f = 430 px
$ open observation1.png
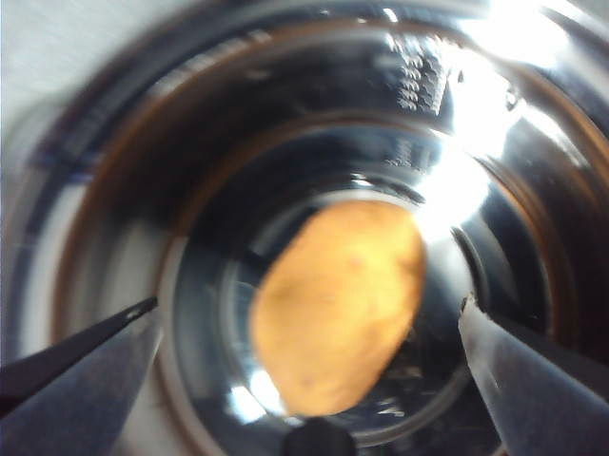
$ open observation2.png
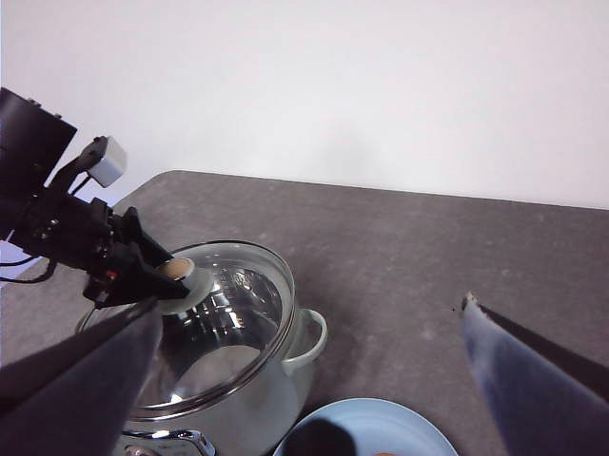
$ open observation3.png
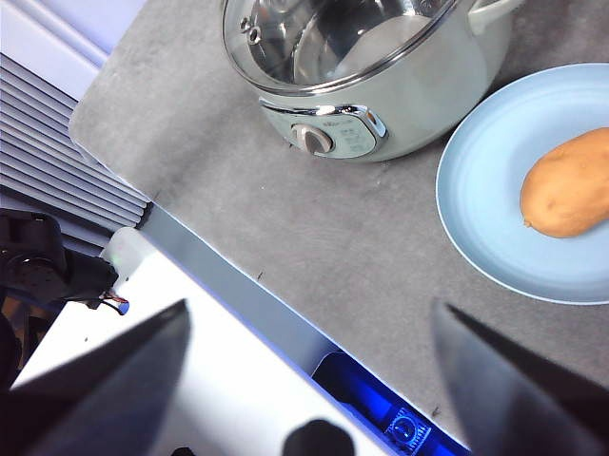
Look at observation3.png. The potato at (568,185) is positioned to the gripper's right.
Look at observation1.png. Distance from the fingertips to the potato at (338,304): 2.1 centimeters.
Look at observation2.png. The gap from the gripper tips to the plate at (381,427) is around 39.4 centimeters.
